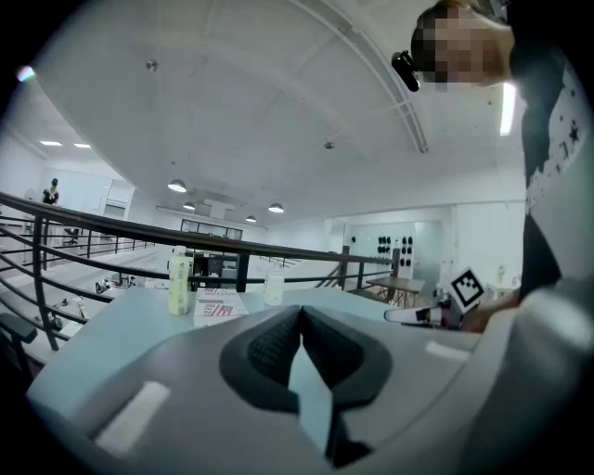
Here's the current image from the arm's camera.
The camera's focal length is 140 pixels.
From where this photo was taken, how far away is the spot at (206,271)? -> approx. 6.75 m
the depth at the white bottle at (273,285)? -> approx. 0.59 m
which one is more distant the spot at (306,112) or the booklet at (219,306) -> the spot at (306,112)
How far off is the green bottle at (180,283) from whoever took this picture? -> approx. 0.34 m
What's the camera's distance to the spot at (176,295)? -> approx. 0.33 m
